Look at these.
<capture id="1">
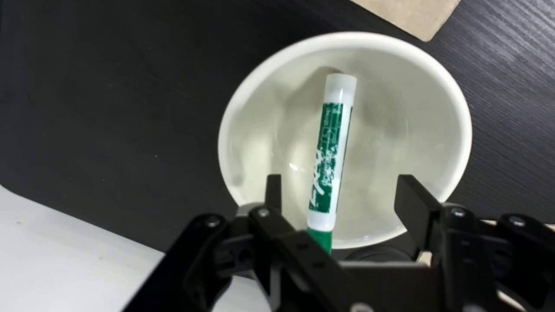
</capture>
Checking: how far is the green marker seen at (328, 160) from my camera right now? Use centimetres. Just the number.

19.0

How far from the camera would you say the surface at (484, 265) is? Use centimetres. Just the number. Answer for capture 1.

8.8

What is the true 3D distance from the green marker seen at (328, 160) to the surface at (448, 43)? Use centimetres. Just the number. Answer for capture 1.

10.3

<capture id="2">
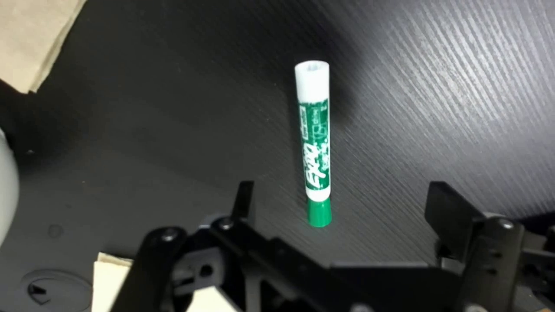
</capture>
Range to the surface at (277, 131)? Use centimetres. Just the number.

20.8

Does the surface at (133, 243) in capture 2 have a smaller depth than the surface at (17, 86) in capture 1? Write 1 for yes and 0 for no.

0

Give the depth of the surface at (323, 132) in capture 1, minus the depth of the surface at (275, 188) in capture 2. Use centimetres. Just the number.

-4.6

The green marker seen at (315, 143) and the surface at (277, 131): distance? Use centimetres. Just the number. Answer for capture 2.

3.2

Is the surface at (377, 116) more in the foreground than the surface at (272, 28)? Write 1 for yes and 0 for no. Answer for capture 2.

0

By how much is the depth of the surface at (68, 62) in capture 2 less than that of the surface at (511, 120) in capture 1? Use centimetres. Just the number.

4.1

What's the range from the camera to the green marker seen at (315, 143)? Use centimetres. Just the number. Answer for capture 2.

18.7

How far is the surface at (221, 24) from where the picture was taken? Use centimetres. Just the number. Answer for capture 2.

16.9

